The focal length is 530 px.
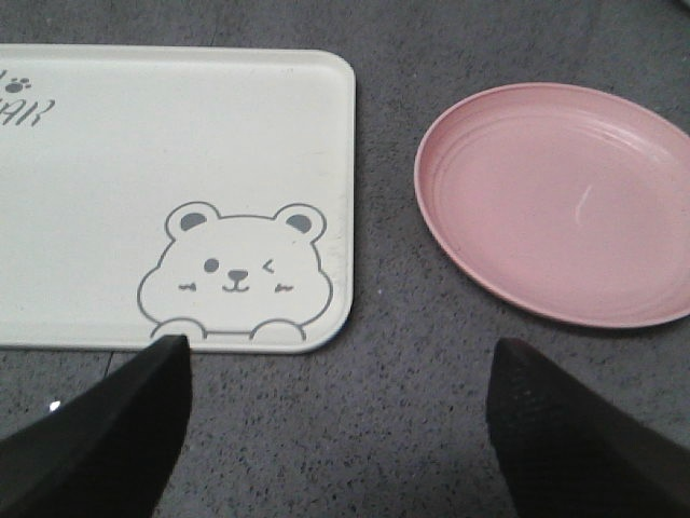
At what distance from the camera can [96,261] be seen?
0.332 meters

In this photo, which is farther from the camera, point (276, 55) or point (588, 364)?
point (276, 55)

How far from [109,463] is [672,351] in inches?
12.30

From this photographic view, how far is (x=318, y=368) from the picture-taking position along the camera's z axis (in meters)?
0.295

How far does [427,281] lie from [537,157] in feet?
0.427

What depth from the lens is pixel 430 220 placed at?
0.318 meters

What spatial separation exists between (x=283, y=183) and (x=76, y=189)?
140mm

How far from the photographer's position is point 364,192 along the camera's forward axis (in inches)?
14.52

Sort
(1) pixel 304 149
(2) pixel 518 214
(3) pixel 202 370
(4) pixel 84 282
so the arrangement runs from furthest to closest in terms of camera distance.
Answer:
(1) pixel 304 149, (2) pixel 518 214, (4) pixel 84 282, (3) pixel 202 370

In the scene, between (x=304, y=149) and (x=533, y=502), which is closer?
(x=533, y=502)

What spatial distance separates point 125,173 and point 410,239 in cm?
20.2

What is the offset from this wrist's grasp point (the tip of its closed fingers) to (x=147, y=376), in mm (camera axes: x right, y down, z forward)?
(-35, -6, -26)

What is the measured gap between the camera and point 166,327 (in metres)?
0.306

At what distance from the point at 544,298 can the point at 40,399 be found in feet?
0.924

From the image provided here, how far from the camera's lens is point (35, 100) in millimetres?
417

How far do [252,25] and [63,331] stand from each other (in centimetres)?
31.6

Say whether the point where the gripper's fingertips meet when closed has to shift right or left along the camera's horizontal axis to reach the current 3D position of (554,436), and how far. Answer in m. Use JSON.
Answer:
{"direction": "right", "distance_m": 0.035}

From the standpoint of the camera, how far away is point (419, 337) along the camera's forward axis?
30.6cm

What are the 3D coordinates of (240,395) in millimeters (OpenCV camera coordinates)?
(-56, 82, 287)

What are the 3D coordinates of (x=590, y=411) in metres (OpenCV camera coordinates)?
(0.039, 0.027, 0.087)

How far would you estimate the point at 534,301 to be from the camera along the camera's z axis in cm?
30.6

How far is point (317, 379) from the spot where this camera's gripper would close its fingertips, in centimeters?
17.8

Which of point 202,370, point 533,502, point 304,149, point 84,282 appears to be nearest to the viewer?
point 533,502

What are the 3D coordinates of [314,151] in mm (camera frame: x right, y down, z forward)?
(-22, -65, 383)

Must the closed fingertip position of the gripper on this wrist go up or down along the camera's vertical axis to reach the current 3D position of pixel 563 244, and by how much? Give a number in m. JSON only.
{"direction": "up", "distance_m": 0.029}

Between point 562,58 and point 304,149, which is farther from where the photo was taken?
point 562,58

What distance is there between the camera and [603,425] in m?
0.082
